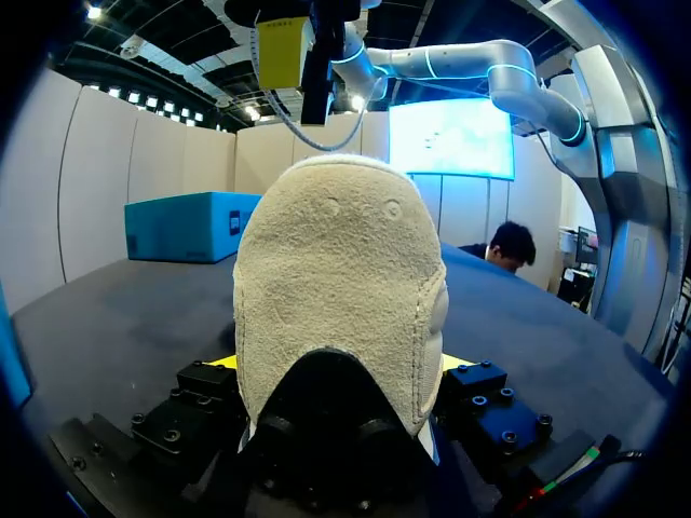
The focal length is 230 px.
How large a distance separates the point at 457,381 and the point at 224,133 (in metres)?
3.15

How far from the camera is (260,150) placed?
7.835 ft

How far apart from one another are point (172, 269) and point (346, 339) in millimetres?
438

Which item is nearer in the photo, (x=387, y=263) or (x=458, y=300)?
(x=387, y=263)

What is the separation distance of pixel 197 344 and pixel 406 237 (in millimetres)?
188

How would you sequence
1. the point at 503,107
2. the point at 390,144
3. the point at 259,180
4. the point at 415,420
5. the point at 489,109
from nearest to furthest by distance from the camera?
1. the point at 415,420
2. the point at 503,107
3. the point at 489,109
4. the point at 390,144
5. the point at 259,180

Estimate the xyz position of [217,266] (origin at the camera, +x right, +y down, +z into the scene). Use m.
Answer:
(-0.237, 0.003, 0.385)

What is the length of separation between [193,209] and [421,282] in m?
0.45

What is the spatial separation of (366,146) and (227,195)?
6.621 ft

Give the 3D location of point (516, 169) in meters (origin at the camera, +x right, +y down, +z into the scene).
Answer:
(1.854, -1.009, 1.766)

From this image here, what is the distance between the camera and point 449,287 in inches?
12.90

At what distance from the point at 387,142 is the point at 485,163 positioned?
1.05 metres

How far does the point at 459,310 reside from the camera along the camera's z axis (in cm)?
25.1

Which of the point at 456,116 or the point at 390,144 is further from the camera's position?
the point at 390,144

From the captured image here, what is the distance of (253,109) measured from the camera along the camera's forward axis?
466.5 centimetres

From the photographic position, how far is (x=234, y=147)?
2461mm

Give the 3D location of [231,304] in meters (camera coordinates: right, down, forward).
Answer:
(-0.129, 0.047, 0.239)

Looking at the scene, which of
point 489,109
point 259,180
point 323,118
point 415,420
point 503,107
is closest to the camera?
point 415,420

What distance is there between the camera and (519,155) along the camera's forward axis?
1.70 metres

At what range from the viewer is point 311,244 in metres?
0.06

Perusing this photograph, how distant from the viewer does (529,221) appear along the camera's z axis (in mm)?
1881

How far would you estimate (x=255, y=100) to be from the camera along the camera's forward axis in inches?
173.30

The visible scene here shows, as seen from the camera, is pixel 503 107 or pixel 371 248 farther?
pixel 503 107
